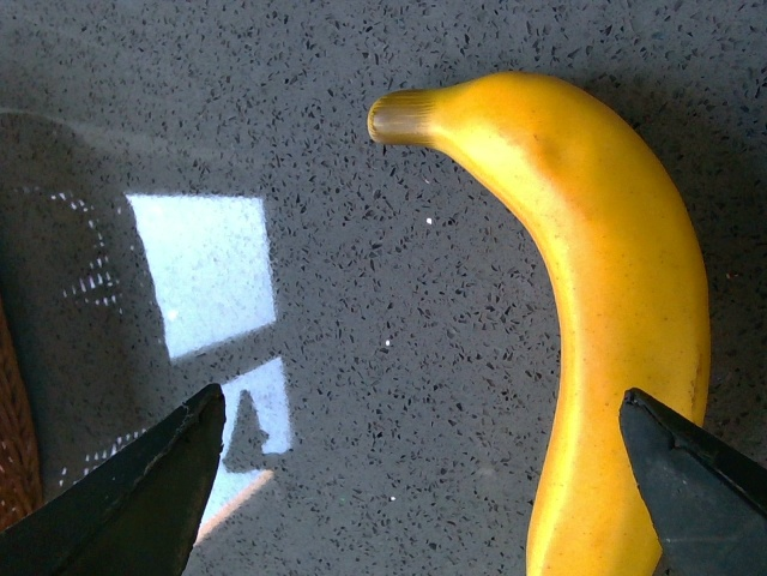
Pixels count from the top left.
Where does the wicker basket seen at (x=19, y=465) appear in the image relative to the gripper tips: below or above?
below

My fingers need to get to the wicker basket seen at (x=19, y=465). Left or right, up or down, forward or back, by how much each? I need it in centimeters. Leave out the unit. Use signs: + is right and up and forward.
-21.5, -14.9, 10.7

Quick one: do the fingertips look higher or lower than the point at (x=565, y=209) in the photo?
lower

